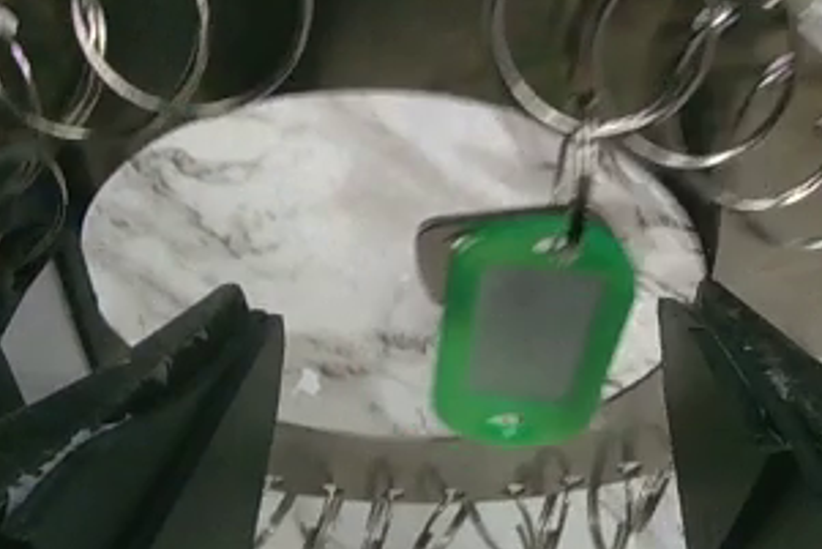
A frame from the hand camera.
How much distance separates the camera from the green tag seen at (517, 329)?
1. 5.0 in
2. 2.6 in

1

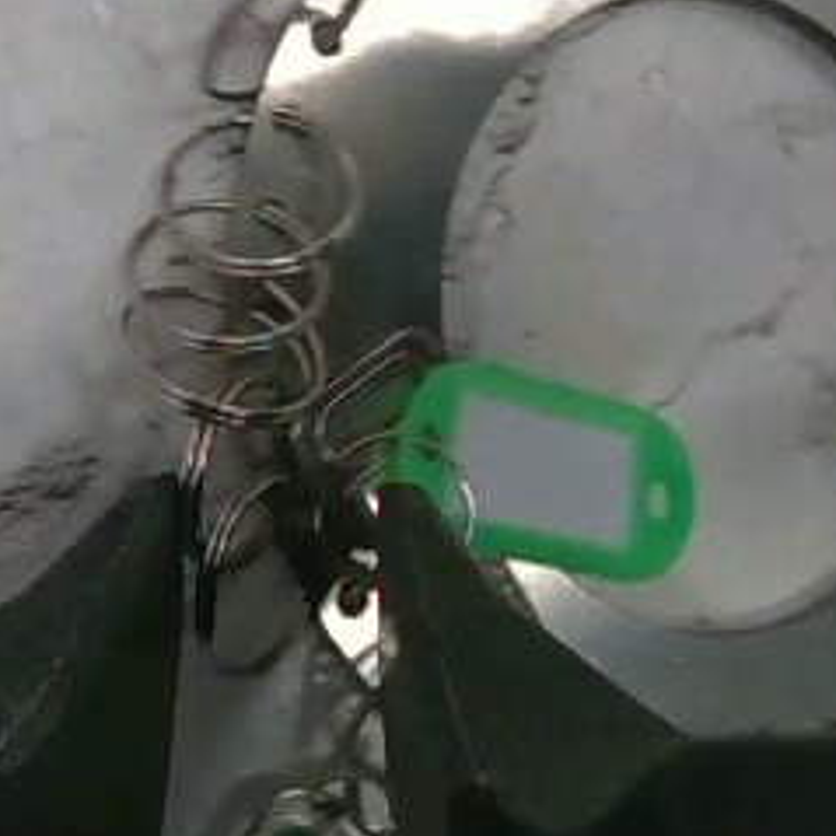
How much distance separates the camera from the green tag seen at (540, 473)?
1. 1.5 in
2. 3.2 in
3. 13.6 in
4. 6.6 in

4

